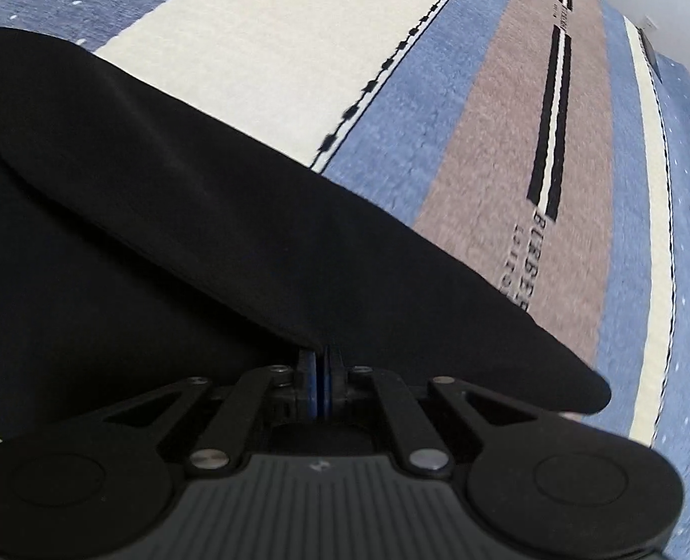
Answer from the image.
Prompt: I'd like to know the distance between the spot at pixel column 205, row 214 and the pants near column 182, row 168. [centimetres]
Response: approx. 2.9 cm

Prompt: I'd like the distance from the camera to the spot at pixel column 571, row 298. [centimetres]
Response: approx. 28.3 cm

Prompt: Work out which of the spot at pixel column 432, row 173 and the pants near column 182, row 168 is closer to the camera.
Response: the pants near column 182, row 168

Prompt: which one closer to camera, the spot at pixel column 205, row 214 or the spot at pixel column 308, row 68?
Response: the spot at pixel column 205, row 214

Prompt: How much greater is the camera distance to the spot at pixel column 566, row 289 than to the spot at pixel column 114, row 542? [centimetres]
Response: approx. 24.9 cm

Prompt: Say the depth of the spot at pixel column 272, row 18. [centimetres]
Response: approx. 27.6 cm

